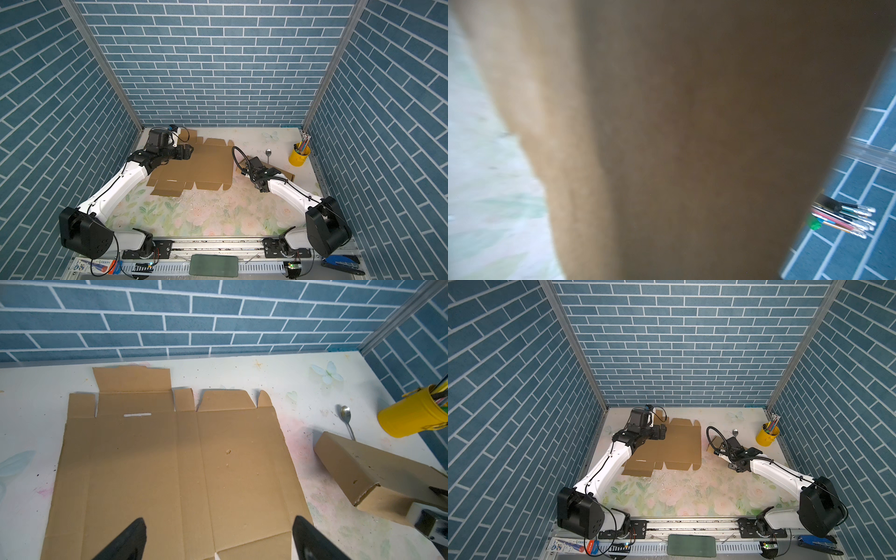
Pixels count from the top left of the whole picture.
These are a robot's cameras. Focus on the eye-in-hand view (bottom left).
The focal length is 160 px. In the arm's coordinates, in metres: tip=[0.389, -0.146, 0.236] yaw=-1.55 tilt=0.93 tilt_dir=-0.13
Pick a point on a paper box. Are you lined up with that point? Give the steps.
Paper box: at (189, 461)
Spot straight below the gripper: (192, 517)
Error right in the image ≈ -0.013 m
Error up in the image ≈ 0.098 m
Image right, in the arm's axes = (cos(yaw), sin(yaw)) = (cos(-1.55), sin(-1.55)) = (0.021, -1.000)
Image up, in the arm's axes = (-sin(yaw), cos(yaw)) = (1.000, 0.021)
Move = error right * image right + error up * image up = -0.013 * (0.021, -1.000) + 0.098 * (1.000, 0.021) = (0.098, 0.015) m
Target = tip + move = (0.389, -0.146) + (0.098, 0.015) = (0.487, -0.131) m
Distance to move = sqrt(0.098^2 + 0.015^2) = 0.099 m
Lined up (within 0.02 m)? 0.099 >= 0.02, so no
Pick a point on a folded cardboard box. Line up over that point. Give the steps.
Folded cardboard box: at (358, 464)
Spot straight below the gripper: (192, 517)
Error right in the image ≈ 0.278 m
Error up in the image ≈ 0.075 m
Image right, in the arm's axes = (cos(yaw), sin(yaw)) = (cos(-1.55), sin(-1.55)) = (0.021, -1.000)
Image up, in the arm's axes = (-sin(yaw), cos(yaw)) = (1.000, 0.021)
Move = error right * image right + error up * image up = 0.278 * (0.021, -1.000) + 0.075 * (1.000, 0.021) = (0.081, -0.276) m
Target = tip + move = (0.389, -0.146) + (0.081, -0.276) = (0.470, -0.422) m
Distance to move = sqrt(0.081^2 + (-0.276)^2) = 0.288 m
Lined up already (within 0.02 m)? 0.288 >= 0.02, so no
